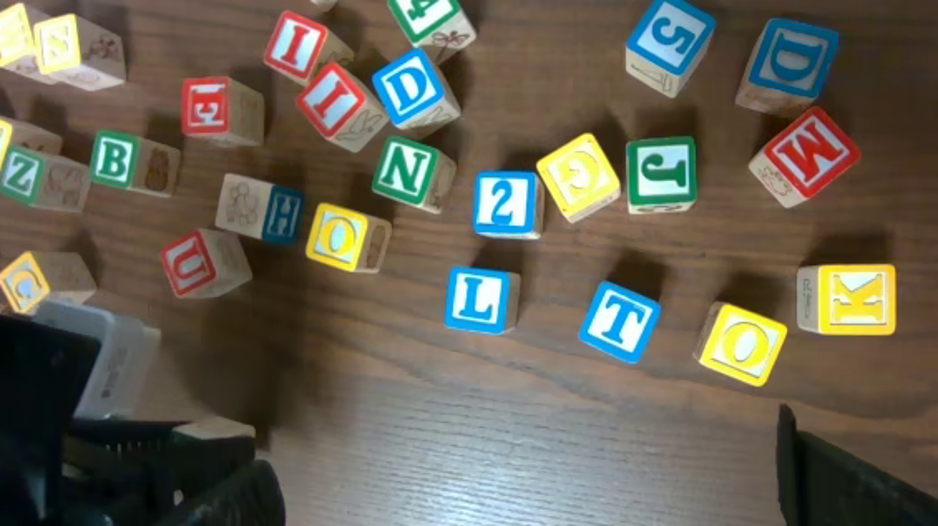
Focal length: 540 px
Would you say the yellow block at pixel (746, 339) is wider than 0.68 in? -> Yes.
Find the depth of the blue-lettered cube at pixel (625, 312). No need to be exact. -> 10 in.
Test: the blue-lettered cube at pixel (625, 312) width greater than 3 in? -> No.
Please tell me the depth of the yellow block at pixel (746, 339) as seen from the camera. No need to be exact. -> 9 in.
